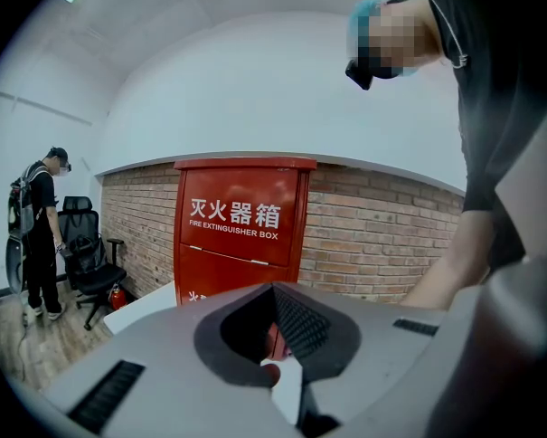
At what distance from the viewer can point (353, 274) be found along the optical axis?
25.77 inches

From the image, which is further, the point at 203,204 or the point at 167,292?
the point at 167,292

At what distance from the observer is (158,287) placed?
0.896 m

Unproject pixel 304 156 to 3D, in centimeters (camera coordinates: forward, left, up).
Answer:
(56.0, -13.6, 27.7)

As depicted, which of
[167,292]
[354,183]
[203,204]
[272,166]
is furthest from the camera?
[354,183]

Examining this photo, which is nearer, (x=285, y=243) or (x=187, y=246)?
(x=285, y=243)

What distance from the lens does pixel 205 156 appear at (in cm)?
63.9

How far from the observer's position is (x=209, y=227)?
0.298 m

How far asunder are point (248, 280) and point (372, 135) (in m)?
0.754

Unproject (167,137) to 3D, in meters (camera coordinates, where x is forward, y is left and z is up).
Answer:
(0.660, 0.679, 0.523)

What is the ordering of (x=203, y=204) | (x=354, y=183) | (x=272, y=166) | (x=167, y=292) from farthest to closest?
(x=354, y=183) > (x=167, y=292) > (x=203, y=204) > (x=272, y=166)

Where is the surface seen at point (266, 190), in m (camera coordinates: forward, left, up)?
(0.266, 0.014, 0.057)

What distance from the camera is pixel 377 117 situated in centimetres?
47.1

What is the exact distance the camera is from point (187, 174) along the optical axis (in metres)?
0.308

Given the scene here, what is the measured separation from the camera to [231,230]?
11.28 inches

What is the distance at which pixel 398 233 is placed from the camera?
1.985 feet

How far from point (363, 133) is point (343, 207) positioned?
369mm

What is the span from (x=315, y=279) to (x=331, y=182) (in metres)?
0.518

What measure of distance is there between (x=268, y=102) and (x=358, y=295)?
1.134 meters

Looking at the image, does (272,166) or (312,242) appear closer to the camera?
(272,166)

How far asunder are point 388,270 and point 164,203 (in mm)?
1517

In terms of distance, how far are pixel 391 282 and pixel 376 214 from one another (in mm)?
423

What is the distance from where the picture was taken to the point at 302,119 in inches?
20.96
